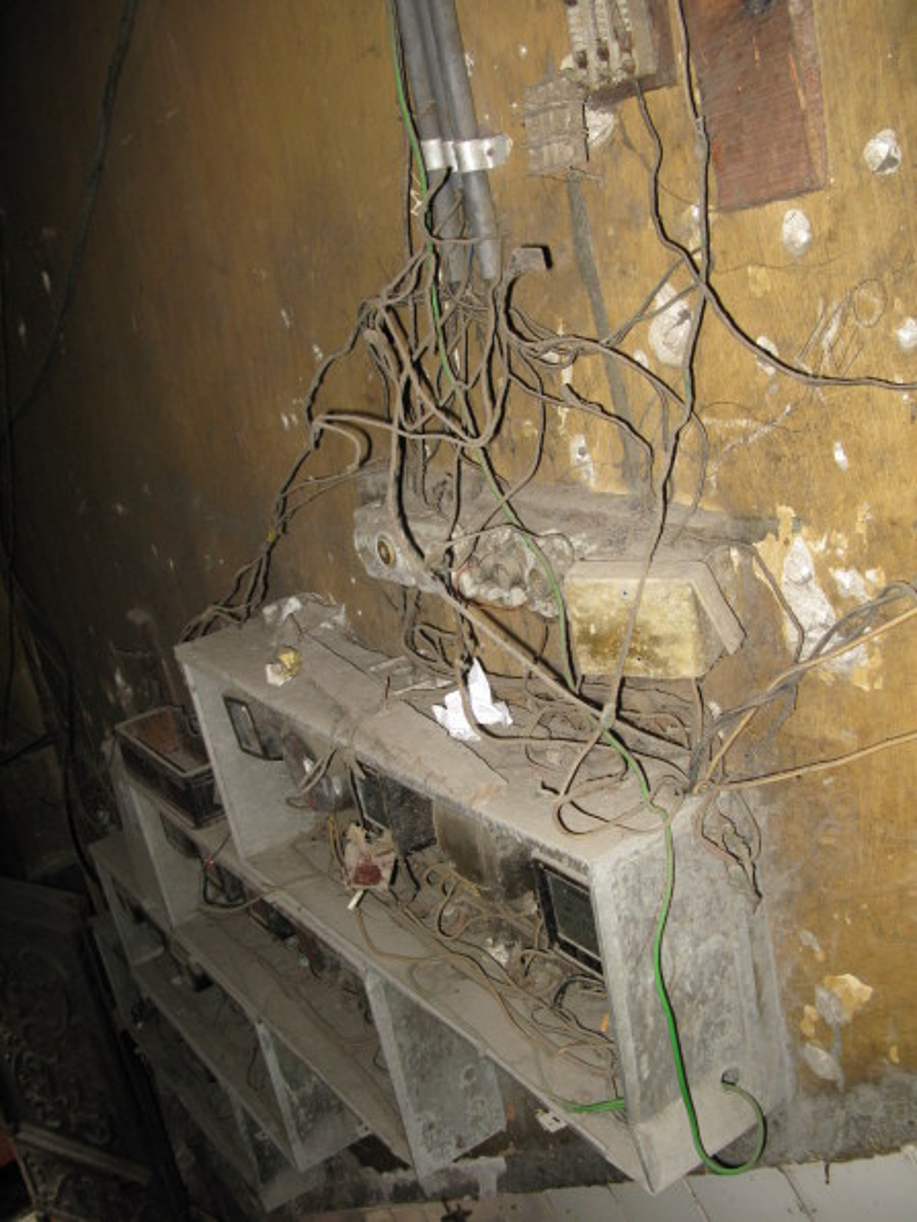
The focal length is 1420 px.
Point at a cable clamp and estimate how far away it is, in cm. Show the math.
Position in the image: (466, 154)
Edge pixels: (423, 156), (511, 148)
Apparent span = sqrt((511 - 423)^2 + (156 - 148)^2) = 88 px
Actual span: about 12.0 cm
Depth = focal length * actual span / apparent span = 1420 * 12.0 / 88 = 193.6 cm
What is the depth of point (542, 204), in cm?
188.9
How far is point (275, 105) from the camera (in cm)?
233.4
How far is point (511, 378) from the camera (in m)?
2.00
